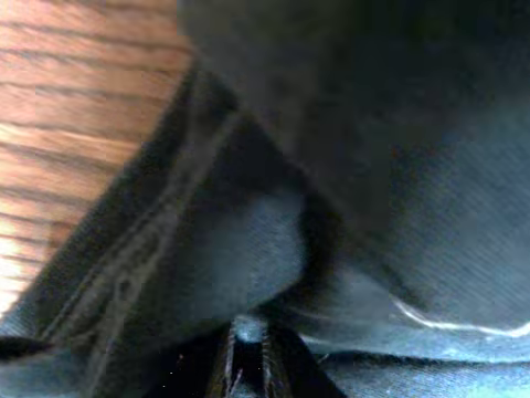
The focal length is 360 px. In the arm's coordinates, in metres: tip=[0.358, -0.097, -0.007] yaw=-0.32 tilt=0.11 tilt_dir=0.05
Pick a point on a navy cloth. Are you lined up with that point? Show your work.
Navy cloth: pixel (413, 166)
Where the gripper would land: (245, 327)
Error right in the picture ≈ 0.030 m
Error up in the picture ≈ 0.048 m
Picture right, in the arm's axes = (cos(yaw), sin(yaw)) = (cos(-0.32), sin(-0.32)) = (0.949, -0.315)
Picture up, in the arm's axes = (-sin(yaw), cos(yaw)) = (0.315, 0.949)
Move = error right × picture right + error up × picture up = 0.030 × (0.949, -0.315) + 0.048 × (0.315, 0.949) = (0.044, 0.036) m
Goal = tip + move = (0.358, -0.097) + (0.044, 0.036) = (0.402, -0.061) m
Distance to move = √(0.044² + 0.036²) = 0.057 m
Lined up (within 0.02 m)? 0.057 ≥ 0.02, so no
